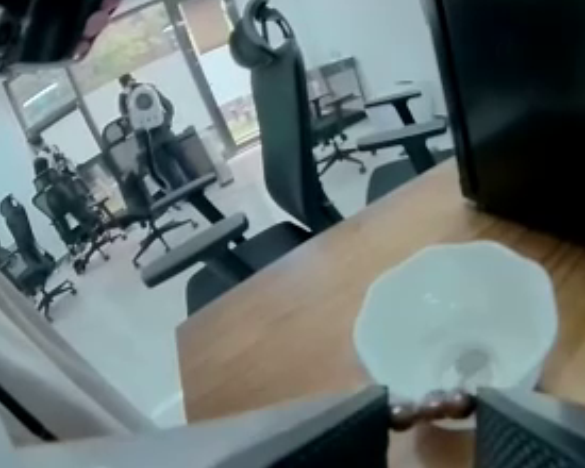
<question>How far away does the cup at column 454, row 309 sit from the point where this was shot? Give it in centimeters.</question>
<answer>Around 18.1 cm.</answer>
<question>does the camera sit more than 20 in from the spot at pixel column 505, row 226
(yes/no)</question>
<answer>no</answer>
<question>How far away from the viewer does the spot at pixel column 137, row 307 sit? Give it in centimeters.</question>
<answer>Depth: 261.3 cm.</answer>
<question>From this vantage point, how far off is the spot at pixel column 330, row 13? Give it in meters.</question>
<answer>The depth is 3.594 m.</answer>
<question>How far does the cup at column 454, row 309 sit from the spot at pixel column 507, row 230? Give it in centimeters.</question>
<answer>About 16.3 cm, straight-line.</answer>
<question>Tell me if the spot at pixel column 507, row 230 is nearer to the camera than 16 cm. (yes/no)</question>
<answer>no</answer>
